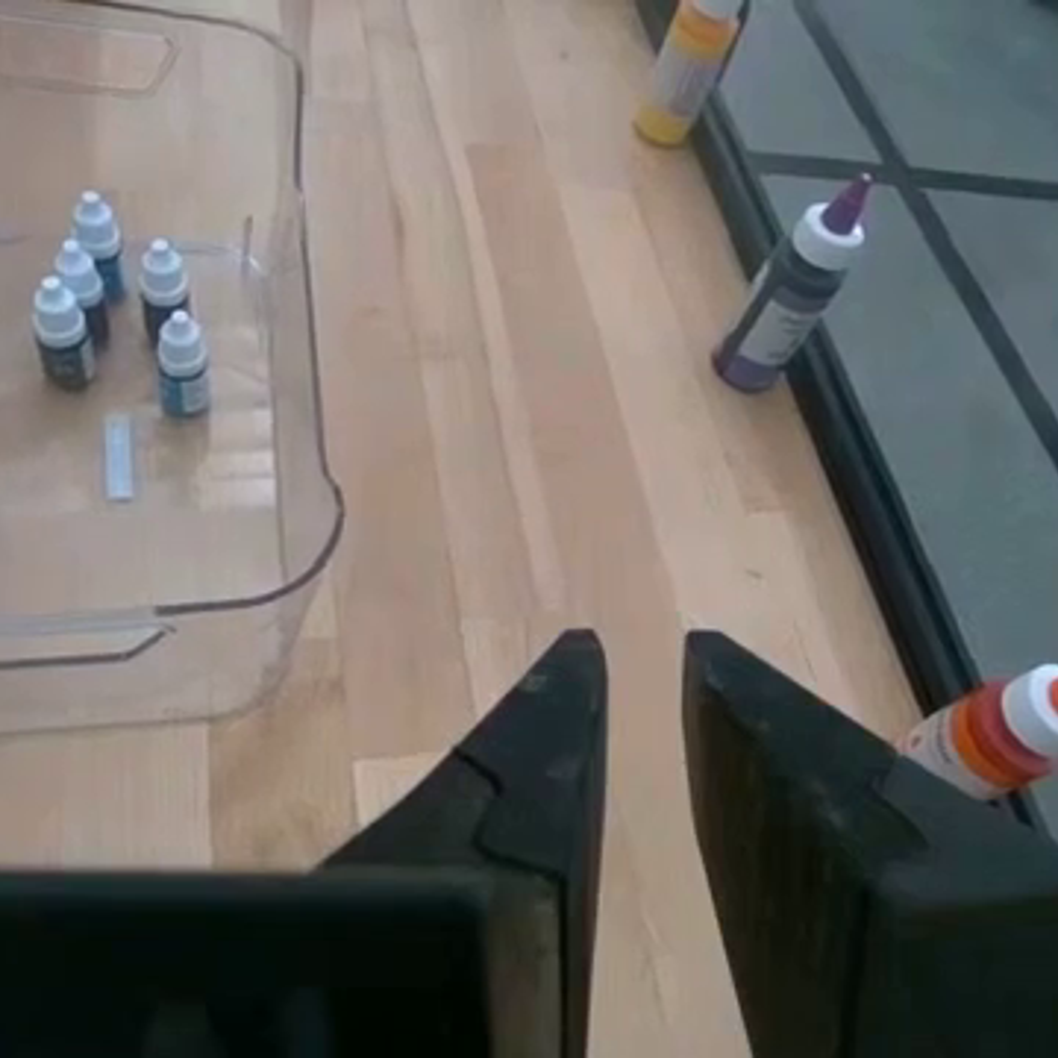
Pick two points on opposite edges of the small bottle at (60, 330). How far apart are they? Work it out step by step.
True size: about 4.5 cm
Edge pixels: (46, 277), (76, 388)
Apparent size = sqrt((76 - 46)^2 + (388 - 277)^2) = 115 px
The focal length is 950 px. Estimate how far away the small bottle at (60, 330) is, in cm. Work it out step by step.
Depth = focal length * true size / apparent size = 950 * 4.5 / 115 = 37.2 cm
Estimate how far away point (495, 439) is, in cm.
42.5
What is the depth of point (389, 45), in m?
0.554
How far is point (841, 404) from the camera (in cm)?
46.5
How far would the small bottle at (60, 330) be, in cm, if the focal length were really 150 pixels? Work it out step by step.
Depth = focal length * true size / apparent size = 150 * 4.5 / 115 = 5.9 cm
